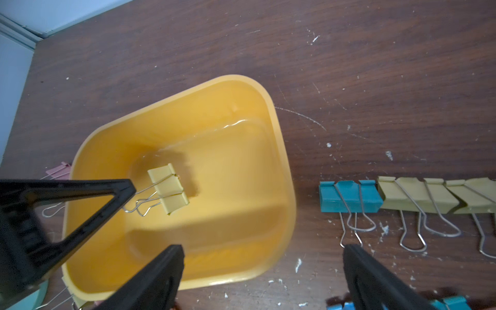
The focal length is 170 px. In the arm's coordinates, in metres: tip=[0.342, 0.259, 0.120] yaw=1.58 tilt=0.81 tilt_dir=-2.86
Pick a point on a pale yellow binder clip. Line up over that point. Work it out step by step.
Pale yellow binder clip: pixel (169, 187)
Spot straight below the gripper: (281, 235)
Gap right in the image: about -0.135 m
Gap up in the image: about 0.048 m
Image right, in the arm's axes = (cos(yaw), sin(yaw)) = (cos(1.58), sin(1.58)) = (-0.009, 1.000)
Image up, in the arm's axes = (-sin(yaw), cos(yaw)) = (-1.000, -0.009)
Move = gap right * image right + gap up * image up = -0.135 * (-0.009, 1.000) + 0.048 * (-1.000, -0.009) = (-0.047, -0.135) m
New position = tip + move = (0.342, 0.259) + (-0.047, -0.135) = (0.295, 0.124) m
Distance to move = sqrt((-0.047)^2 + (-0.135)^2) = 0.143 m
Lined up already (within 0.02 m)? 0.143 >= 0.02, so no
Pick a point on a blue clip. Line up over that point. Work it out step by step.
Blue clip: pixel (349, 195)
Spot straight below the gripper: (281, 235)
Gap right in the image: about 0.068 m
Gap up in the image: about 0.036 m
Image right, in the arm's axes = (cos(yaw), sin(yaw)) = (cos(1.58), sin(1.58)) = (-0.009, 1.000)
Image up, in the arm's axes = (-sin(yaw), cos(yaw)) = (-1.000, -0.009)
Move = gap right * image right + gap up * image up = 0.068 * (-0.009, 1.000) + 0.036 * (-1.000, -0.009) = (-0.037, 0.068) m
New position = tip + move = (0.342, 0.259) + (-0.037, 0.068) = (0.305, 0.327) m
Distance to move = sqrt((-0.037)^2 + 0.068^2) = 0.077 m
Lined up already (within 0.02 m)? 0.077 >= 0.02, so no
